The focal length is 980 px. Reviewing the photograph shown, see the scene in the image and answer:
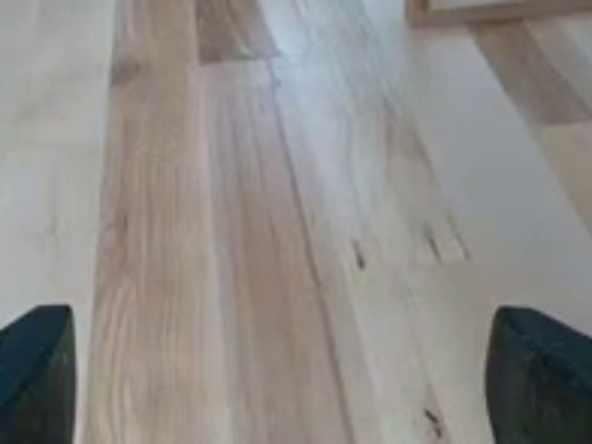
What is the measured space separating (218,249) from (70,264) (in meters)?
0.056

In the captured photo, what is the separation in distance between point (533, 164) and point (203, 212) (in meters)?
0.133

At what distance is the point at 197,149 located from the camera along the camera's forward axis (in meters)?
0.427

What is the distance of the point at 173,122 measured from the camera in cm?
44.8

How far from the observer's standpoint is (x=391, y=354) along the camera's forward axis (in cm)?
32.3

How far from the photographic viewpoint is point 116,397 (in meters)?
0.311

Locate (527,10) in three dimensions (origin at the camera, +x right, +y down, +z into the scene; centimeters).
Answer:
(11.6, -10.8, 51.2)

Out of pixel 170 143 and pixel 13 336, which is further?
pixel 170 143

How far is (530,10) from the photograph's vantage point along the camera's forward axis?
0.512 meters

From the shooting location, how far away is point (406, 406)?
0.304 metres

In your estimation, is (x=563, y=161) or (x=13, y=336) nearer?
(x=13, y=336)

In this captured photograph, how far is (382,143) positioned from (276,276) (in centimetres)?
9.7

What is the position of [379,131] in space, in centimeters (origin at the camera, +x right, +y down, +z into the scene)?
(3.5, -3.9, 43.1)

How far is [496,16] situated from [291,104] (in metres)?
0.129

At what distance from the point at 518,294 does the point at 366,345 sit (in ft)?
0.187

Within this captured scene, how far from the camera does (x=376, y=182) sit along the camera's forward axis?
400 millimetres

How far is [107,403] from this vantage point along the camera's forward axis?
30.9 centimetres

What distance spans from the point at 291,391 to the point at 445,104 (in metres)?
0.185

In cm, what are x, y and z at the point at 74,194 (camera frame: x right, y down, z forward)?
(-9.2, -1.1, 40.3)

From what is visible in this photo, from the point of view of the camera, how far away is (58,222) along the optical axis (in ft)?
1.272
